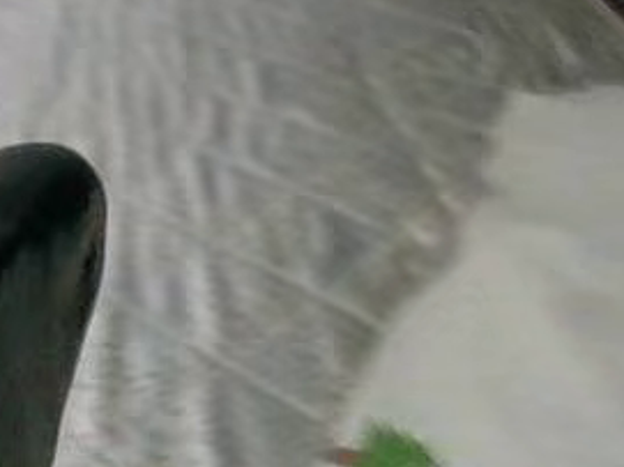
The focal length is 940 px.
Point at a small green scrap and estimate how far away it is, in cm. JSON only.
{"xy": [385, 461], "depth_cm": 38.9}
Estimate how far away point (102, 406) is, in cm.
55.5
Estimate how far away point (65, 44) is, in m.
0.951
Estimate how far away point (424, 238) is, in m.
0.718
